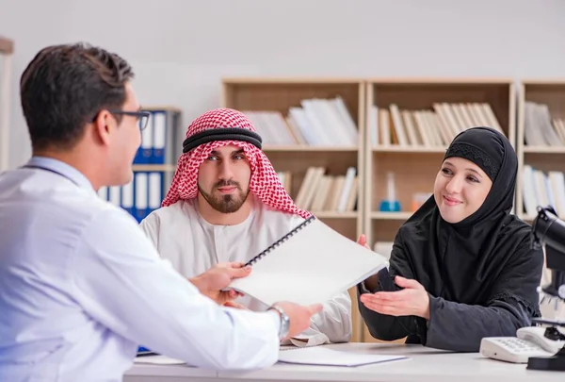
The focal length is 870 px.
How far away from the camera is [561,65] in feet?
19.6

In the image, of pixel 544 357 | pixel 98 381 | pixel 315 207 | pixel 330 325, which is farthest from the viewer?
pixel 315 207

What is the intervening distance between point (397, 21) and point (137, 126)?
4.45 meters

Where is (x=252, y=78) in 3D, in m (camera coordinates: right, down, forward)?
(-0.20, -0.75, 5.80)

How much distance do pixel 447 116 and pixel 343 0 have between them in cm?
116

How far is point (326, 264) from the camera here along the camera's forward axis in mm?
2250

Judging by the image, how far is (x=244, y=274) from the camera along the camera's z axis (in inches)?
88.3

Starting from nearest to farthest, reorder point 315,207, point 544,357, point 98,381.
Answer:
point 98,381 < point 544,357 < point 315,207

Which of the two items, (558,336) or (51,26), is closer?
(558,336)

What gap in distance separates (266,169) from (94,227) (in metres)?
1.38

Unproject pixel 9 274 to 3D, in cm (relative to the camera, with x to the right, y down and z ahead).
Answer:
(-53, 16, 169)

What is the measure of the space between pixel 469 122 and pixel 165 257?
3.23 meters

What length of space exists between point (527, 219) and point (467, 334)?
3.46m

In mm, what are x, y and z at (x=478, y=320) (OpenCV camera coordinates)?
(550, 361, 2428)

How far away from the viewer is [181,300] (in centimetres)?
173

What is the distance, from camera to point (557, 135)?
5.68 m

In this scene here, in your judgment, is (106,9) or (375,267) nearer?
(375,267)

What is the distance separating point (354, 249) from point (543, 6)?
169 inches

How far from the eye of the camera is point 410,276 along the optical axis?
2.74m

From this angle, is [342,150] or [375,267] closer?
[375,267]

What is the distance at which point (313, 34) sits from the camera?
243 inches

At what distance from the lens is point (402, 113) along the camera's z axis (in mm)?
5836

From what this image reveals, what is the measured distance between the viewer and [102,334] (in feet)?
5.78
